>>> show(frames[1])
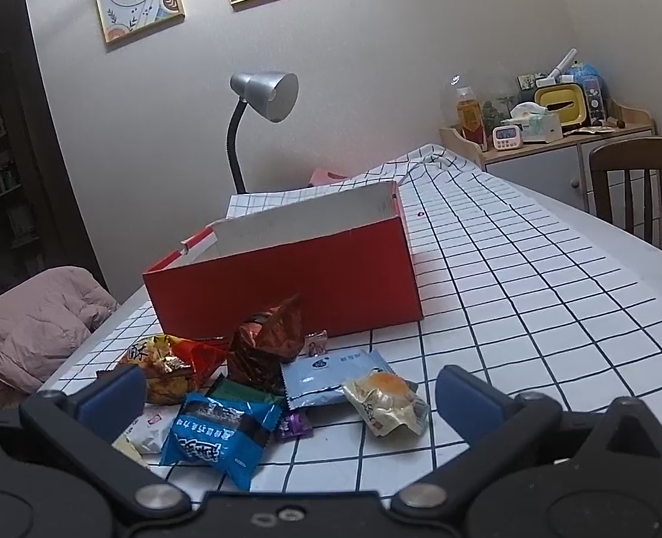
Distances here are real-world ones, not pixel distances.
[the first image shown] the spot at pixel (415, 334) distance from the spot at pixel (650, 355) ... 21 centimeters
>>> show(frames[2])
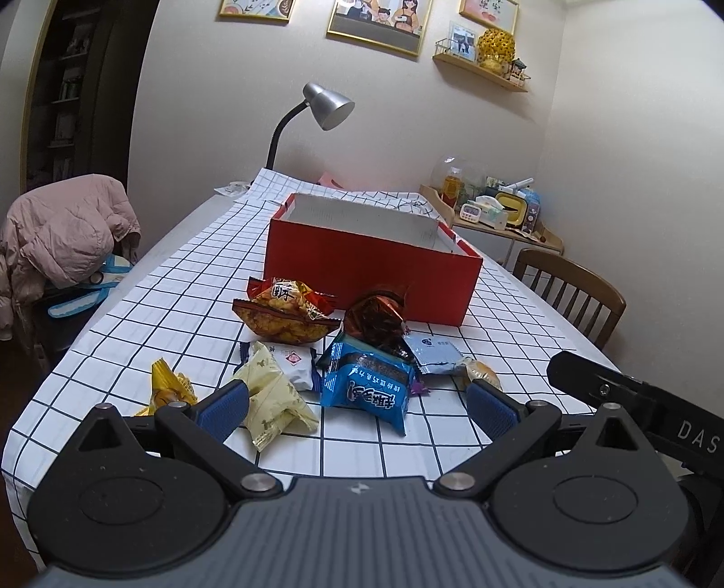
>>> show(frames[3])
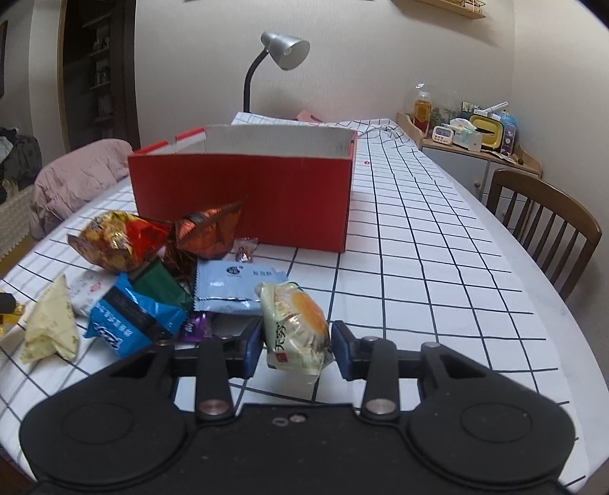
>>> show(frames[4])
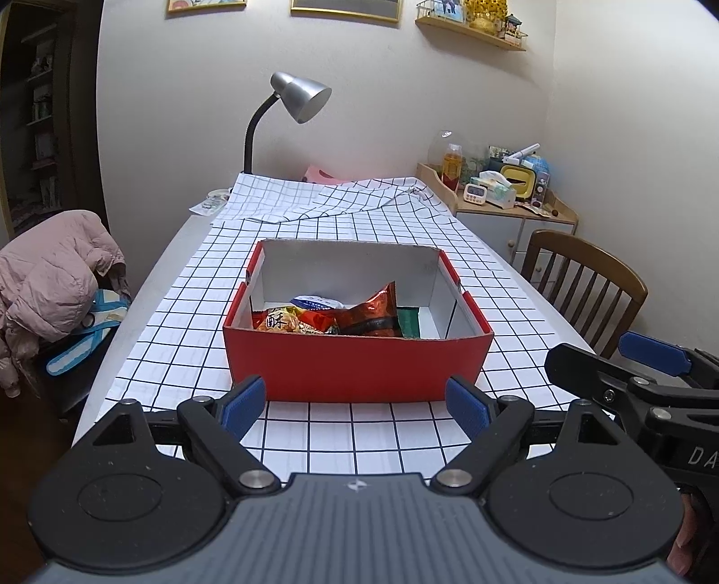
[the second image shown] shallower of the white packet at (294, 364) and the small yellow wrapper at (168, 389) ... the small yellow wrapper
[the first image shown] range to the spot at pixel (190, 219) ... 141 centimeters
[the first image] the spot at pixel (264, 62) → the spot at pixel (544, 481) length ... 140 centimeters
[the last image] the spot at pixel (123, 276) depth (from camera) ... 98 centimeters
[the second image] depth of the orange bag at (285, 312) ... 31 centimeters
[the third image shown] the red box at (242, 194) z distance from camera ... 29 centimeters
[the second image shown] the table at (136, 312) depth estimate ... 33 centimeters
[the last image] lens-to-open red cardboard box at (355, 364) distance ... 33 centimeters
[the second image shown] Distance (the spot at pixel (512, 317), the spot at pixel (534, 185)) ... 123 centimeters
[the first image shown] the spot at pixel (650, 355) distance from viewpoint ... 26 centimeters
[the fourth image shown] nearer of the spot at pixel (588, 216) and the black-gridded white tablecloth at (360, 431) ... the black-gridded white tablecloth at (360, 431)
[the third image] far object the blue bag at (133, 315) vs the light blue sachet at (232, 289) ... the light blue sachet
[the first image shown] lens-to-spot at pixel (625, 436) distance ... 7 centimeters
